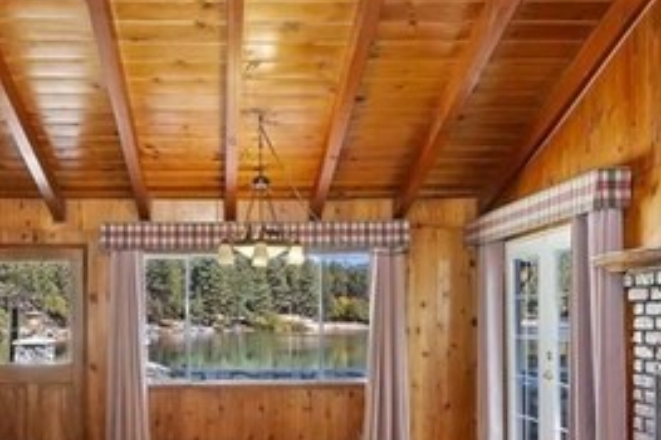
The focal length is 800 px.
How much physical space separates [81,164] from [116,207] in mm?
680

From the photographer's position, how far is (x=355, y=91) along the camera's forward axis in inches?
199

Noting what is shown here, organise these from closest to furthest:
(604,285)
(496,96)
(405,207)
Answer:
(604,285) < (496,96) < (405,207)

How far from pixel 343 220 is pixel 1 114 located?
2.93 meters

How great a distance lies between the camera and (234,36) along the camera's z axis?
14.8ft

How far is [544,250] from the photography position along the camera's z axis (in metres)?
5.95

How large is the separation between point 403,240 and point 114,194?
97.0 inches

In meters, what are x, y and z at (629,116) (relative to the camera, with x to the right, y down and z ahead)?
(1.66, -0.55, 4.85)

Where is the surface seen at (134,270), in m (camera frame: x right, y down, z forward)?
(-1.64, 0.42, 6.50)

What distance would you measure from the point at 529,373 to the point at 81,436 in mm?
3699

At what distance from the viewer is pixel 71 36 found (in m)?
4.71

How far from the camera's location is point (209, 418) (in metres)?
6.67

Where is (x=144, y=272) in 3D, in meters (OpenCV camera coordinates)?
(-1.57, 0.45, 6.57)

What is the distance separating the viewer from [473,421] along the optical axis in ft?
22.4

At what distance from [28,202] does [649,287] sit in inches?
191

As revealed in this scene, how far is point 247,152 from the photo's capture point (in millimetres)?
6268

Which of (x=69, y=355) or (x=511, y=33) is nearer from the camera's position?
(x=511, y=33)

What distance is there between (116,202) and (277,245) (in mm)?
2177

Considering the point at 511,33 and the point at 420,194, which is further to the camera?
the point at 420,194

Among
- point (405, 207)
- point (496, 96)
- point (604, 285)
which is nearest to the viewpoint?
point (604, 285)

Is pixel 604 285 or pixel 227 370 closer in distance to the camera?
pixel 604 285

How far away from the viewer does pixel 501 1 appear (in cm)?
445

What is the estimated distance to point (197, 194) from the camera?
6.77 meters
